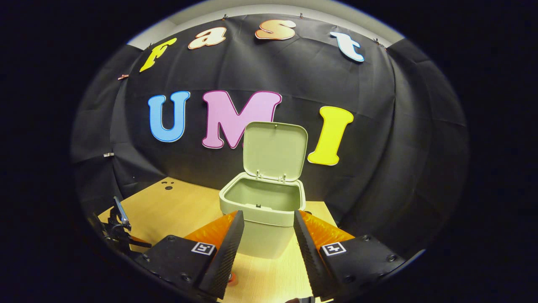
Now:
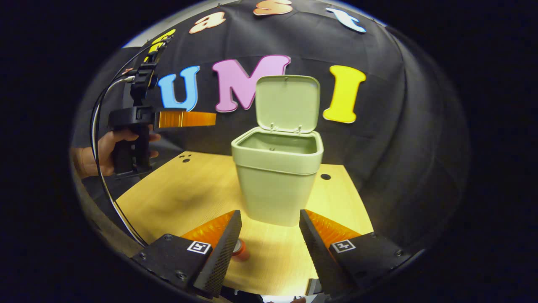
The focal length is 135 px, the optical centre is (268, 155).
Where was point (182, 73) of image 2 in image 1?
[172, 97]
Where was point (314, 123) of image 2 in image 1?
[298, 173]
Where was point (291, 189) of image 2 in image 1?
[273, 236]
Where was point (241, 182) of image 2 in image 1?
hidden
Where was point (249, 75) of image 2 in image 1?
[238, 113]
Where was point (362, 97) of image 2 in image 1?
[347, 138]
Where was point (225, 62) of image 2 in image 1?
[217, 94]
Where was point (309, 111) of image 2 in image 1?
[294, 161]
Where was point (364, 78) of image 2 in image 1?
[351, 119]
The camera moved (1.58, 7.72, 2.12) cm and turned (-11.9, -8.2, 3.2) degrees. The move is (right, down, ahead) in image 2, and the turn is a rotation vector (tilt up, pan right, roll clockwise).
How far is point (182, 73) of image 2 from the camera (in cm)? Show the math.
In image 1: (172, 97)
Lens distortion: too large to triangulate
Depth by eye ≈ 45.9 cm
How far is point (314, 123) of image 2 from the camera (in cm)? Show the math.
In image 1: (298, 173)
Lens distortion: too large to triangulate
Depth by eye ≈ 38.4 cm
